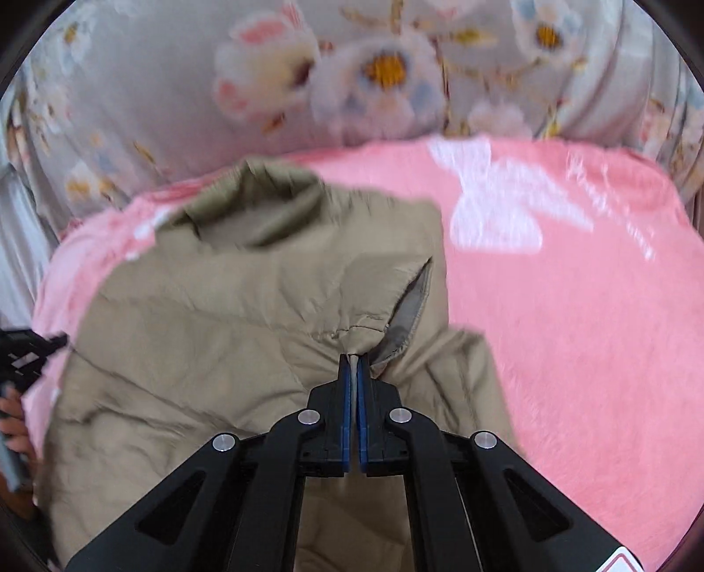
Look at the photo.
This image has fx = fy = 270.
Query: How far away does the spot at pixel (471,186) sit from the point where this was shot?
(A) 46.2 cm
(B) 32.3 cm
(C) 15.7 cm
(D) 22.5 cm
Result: B
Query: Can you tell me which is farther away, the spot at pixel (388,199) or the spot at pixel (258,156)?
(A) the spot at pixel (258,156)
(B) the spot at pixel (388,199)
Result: A
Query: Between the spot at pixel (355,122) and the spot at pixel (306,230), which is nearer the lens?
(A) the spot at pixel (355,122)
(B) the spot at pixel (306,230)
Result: B
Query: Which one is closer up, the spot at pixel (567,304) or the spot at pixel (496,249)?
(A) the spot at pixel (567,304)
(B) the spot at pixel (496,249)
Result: A
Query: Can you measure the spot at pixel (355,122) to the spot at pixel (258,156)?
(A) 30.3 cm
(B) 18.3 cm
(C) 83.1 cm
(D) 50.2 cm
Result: B
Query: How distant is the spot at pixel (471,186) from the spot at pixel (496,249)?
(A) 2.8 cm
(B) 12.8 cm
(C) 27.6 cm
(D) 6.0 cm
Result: B
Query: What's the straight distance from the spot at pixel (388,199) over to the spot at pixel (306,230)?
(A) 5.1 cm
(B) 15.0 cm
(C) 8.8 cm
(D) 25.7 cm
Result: C
